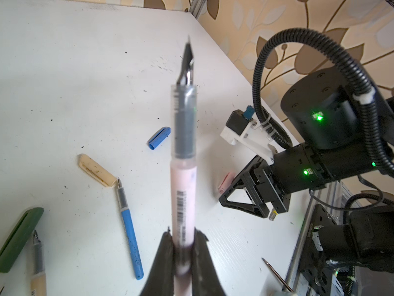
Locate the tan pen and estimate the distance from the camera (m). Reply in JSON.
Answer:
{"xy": [38, 272], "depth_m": 0.155}

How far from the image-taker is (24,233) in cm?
15.8

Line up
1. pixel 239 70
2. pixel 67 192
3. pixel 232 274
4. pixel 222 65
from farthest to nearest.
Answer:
pixel 239 70 > pixel 222 65 > pixel 232 274 > pixel 67 192

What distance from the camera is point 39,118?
0.220m

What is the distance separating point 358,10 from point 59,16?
70.4 centimetres

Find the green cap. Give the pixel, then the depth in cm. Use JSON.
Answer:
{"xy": [18, 240], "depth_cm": 15.4}

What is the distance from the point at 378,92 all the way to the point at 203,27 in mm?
713

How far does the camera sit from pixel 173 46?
1.555 feet

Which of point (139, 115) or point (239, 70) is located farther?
point (239, 70)

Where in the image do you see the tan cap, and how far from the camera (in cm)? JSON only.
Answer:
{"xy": [98, 170], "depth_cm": 22.2}

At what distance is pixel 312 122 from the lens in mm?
169

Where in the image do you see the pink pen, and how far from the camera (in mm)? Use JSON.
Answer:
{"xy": [182, 195], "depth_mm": 70}

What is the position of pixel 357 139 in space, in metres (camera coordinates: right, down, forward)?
(0.153, -0.008, 0.171)

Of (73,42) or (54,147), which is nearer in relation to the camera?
(54,147)

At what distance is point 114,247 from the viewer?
0.202 metres

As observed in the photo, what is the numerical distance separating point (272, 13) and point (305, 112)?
0.548 metres

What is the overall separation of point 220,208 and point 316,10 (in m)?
0.575

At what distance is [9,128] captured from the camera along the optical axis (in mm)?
198

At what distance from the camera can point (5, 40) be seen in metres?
0.243

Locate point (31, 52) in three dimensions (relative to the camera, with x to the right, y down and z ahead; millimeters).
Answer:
(-281, -152, 256)

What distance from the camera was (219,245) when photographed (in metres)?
0.279
